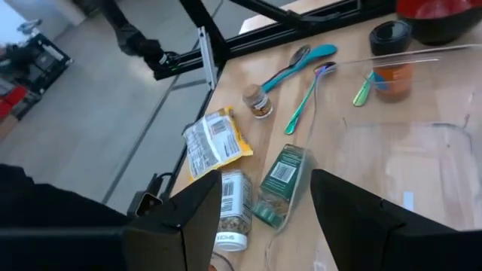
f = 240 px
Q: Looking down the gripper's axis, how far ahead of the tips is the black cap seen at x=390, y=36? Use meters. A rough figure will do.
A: 0.21 meters
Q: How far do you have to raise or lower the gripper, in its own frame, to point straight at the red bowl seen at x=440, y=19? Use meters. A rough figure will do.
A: 0.09 meters up
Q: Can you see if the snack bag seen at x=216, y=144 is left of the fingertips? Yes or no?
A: yes
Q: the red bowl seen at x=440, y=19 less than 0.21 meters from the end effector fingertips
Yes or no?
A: no
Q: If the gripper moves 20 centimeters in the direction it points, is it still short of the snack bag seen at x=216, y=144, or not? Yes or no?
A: yes
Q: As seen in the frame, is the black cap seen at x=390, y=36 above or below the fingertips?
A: above
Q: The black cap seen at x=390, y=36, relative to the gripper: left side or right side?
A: right
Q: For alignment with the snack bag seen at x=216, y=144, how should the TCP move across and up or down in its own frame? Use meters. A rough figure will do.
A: 0.06 meters to the left and 0.10 meters down
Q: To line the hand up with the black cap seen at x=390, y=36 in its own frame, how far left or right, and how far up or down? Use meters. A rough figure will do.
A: 0.16 meters to the right and 0.07 meters up
